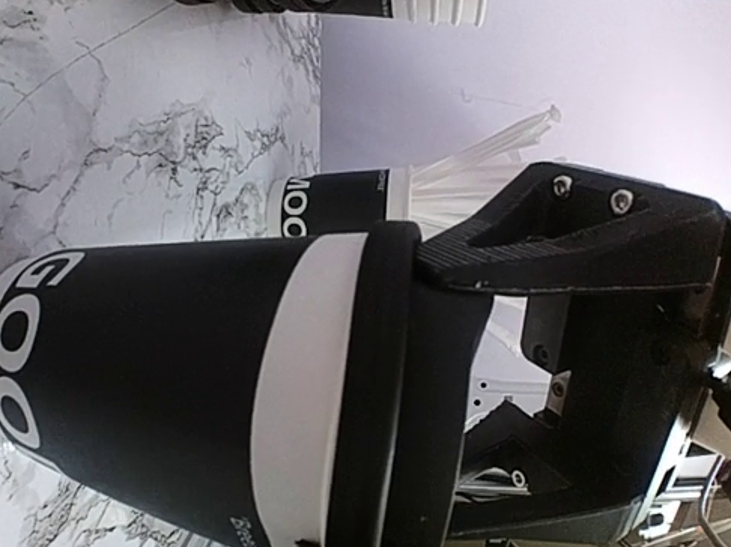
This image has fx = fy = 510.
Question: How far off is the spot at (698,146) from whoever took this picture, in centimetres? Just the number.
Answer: 59.6

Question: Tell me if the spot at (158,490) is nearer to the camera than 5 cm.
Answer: no

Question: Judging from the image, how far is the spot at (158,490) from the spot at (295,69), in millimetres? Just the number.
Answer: 421

